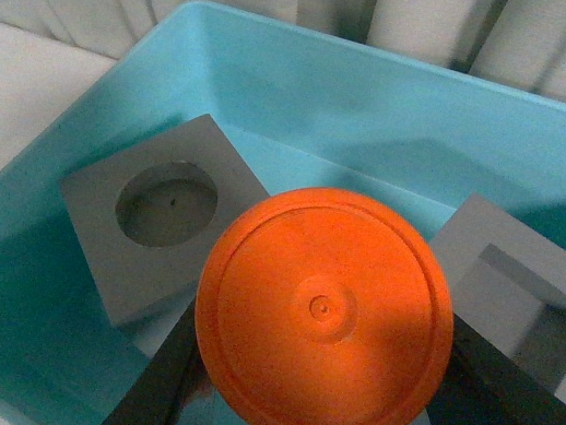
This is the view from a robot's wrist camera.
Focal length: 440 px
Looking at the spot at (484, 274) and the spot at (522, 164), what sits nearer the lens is the spot at (484, 274).
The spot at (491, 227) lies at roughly 20.4 centimetres from the camera.
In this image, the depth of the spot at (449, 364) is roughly 7.8 centimetres.
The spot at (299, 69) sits 27.5 centimetres from the camera.
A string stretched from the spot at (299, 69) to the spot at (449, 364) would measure 22.9 centimetres.
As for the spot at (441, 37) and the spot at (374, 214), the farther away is the spot at (441, 37).
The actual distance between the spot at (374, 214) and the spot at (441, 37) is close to 20.3 centimetres.
